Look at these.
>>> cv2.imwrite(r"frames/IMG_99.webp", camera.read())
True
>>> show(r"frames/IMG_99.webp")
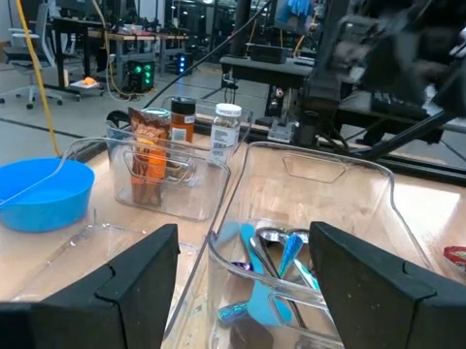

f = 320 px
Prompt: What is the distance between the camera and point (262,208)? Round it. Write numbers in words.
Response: Forty-six centimetres.

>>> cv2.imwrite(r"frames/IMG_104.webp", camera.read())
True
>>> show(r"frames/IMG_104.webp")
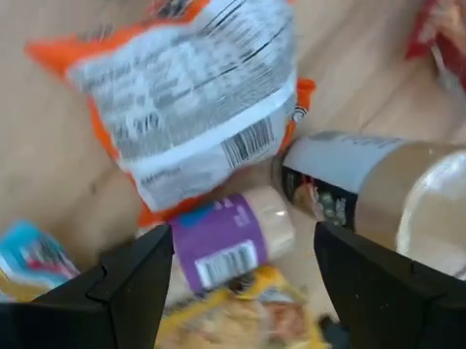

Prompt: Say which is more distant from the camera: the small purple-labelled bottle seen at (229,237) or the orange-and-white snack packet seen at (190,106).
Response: The small purple-labelled bottle.

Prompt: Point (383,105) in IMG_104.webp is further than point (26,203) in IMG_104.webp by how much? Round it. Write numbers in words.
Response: Seven centimetres.

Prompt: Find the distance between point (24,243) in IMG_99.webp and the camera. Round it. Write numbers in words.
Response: Thirty-one centimetres.

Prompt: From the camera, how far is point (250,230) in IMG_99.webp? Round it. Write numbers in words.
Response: Thirty-eight centimetres.

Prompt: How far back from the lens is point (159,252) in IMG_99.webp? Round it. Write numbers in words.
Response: Eight centimetres.

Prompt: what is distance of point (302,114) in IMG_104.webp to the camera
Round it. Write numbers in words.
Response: Twenty centimetres.

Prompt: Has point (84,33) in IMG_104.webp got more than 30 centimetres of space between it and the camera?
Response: No.

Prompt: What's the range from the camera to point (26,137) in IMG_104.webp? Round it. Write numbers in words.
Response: Sixteen centimetres.

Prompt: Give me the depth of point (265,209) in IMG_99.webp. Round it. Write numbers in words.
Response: Forty-five centimetres.

